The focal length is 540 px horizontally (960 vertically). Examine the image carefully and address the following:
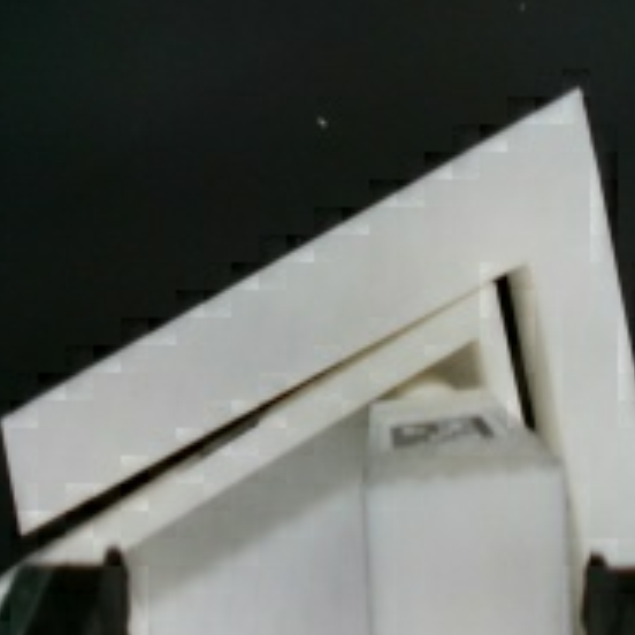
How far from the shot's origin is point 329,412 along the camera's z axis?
0.143 metres

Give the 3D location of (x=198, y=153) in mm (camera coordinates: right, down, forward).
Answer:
(-39, -30, 178)

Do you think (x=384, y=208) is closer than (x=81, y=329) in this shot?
Yes

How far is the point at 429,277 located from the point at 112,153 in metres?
0.108

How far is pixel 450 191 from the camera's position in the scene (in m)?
0.140

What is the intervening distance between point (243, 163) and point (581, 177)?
9.9 centimetres

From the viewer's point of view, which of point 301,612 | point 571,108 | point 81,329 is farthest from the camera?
point 81,329

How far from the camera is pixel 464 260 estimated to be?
0.460ft

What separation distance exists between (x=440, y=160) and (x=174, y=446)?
0.304 feet

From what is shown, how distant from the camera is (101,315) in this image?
0.183 meters

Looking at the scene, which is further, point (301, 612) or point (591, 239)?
point (301, 612)

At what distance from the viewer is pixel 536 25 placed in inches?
6.46

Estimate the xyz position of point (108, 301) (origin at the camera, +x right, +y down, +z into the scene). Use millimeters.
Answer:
(-70, -3, 183)

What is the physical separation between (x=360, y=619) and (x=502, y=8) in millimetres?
113

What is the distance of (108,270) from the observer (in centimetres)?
18.3

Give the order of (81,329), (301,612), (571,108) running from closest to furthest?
(571,108), (301,612), (81,329)

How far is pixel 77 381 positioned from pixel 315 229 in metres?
0.074

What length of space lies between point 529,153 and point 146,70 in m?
0.120

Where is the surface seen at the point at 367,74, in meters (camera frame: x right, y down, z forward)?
(0.016, -0.043, 0.171)

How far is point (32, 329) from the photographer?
0.611 ft

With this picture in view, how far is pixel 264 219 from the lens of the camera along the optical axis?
0.577 feet

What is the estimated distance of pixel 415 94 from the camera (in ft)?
0.555
